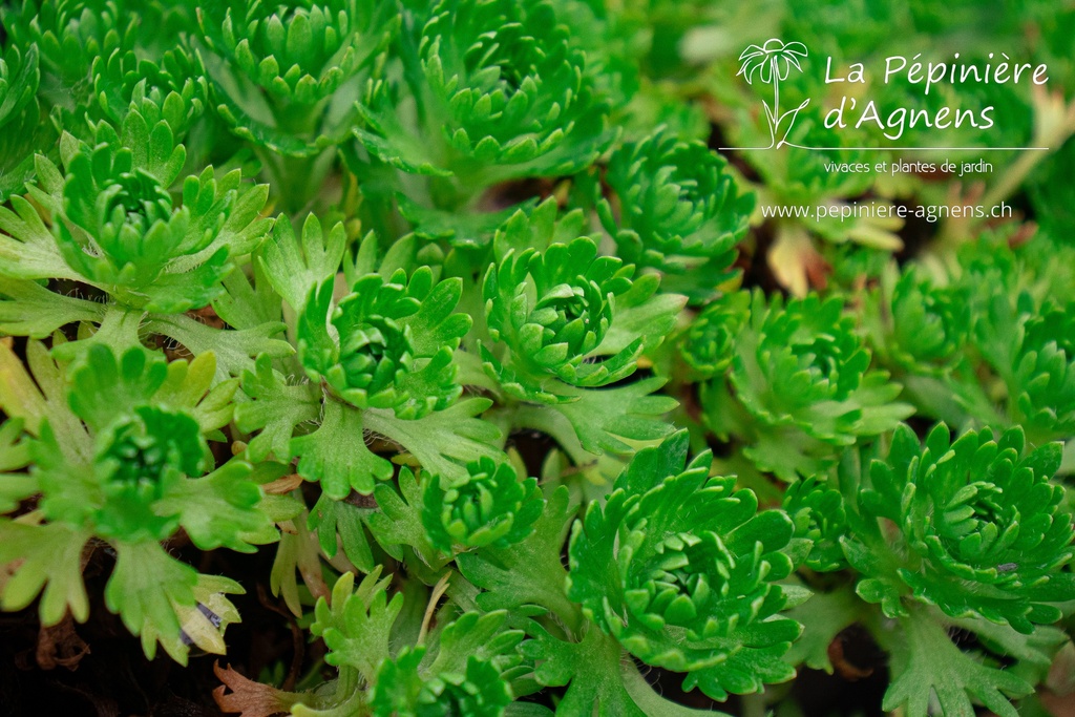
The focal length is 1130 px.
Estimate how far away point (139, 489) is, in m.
0.104
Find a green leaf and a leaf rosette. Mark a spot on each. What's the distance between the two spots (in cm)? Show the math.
Green leaf: pixel (442, 436), depth ≈ 12.0 cm
Leaf rosette: pixel (688, 572), depth ≈ 11.4 cm
Gap across the image ≈ 2.9 cm
Depth gap = 12.0 - 11.4 = 0.6 cm
Total distance = √(gap across the image² + depth gap²) = √(2.9² + 0.6²) = 3.0 cm
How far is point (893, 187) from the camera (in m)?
0.172
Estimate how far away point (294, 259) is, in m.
0.121
